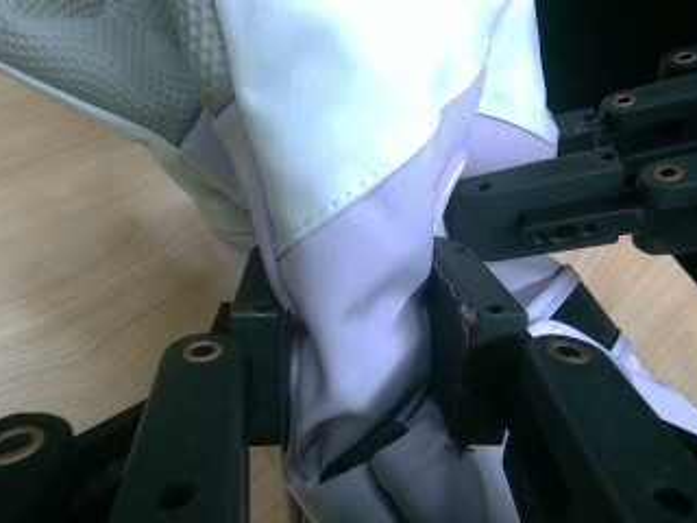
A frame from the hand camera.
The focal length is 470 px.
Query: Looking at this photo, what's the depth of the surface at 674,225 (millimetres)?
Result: Approximately 106 millimetres.
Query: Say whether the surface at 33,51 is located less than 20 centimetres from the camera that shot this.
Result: yes
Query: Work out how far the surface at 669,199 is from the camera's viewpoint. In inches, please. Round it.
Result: 4 inches.
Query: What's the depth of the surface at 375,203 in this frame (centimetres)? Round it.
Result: 7 centimetres, roughly.
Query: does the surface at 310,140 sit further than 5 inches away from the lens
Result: no
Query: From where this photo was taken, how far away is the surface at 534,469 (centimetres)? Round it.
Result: 7 centimetres from the camera.
